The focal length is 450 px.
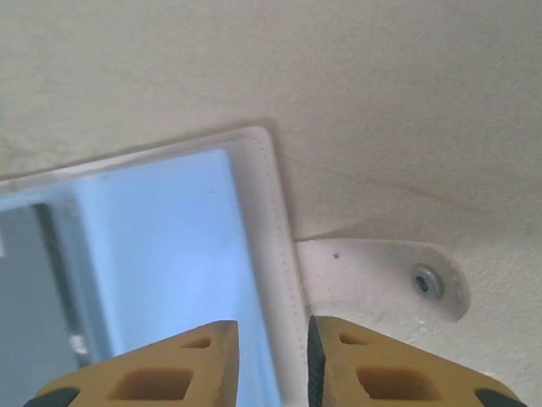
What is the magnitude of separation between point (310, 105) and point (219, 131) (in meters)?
0.032

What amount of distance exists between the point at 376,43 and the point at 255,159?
5.4 cm

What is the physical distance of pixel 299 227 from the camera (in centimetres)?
15.1

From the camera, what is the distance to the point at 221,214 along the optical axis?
0.150 m

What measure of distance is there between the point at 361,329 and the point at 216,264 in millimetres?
77

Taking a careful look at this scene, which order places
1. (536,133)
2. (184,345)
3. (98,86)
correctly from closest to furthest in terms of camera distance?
(184,345) → (536,133) → (98,86)

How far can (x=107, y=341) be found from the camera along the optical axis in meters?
0.165

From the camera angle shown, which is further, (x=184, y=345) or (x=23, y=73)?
(x=23, y=73)

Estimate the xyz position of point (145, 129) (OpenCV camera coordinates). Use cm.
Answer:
(-4.4, -2.6, 15.7)

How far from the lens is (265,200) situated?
151mm

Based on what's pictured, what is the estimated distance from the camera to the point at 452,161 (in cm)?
13.9

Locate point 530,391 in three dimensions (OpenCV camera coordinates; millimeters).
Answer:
(84, 61, 145)

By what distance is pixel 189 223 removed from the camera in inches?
6.01

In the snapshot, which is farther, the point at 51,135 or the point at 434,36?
the point at 51,135

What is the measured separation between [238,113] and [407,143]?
0.185 feet

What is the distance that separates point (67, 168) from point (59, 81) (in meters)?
0.032

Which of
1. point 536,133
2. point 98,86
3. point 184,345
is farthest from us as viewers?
point 98,86

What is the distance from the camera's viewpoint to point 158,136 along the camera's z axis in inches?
6.15

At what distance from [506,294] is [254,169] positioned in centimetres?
9.1

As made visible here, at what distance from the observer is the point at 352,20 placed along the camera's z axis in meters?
0.138

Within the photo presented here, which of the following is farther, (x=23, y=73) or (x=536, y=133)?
(x=23, y=73)

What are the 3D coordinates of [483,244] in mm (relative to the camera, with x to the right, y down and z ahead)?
(68, 13, 141)

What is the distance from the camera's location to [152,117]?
155mm
